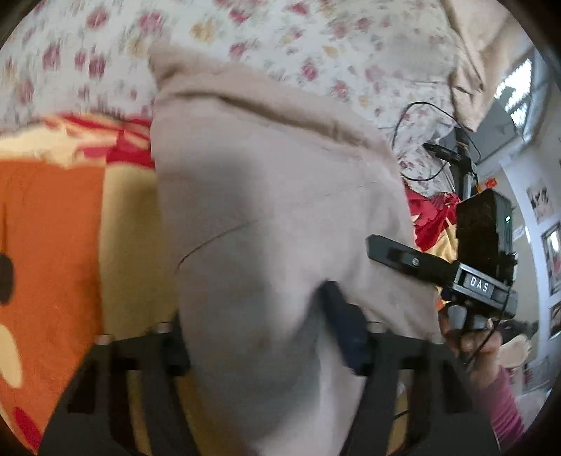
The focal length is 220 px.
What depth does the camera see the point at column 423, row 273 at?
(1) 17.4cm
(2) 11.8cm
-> 2
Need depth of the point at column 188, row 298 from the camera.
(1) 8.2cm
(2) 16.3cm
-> 1
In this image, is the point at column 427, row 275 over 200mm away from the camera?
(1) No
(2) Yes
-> 1
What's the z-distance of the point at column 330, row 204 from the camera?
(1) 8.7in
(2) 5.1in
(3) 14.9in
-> 2
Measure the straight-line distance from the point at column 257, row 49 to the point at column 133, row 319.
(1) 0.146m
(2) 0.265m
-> 2
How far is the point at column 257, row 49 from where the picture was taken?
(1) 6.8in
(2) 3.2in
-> 1
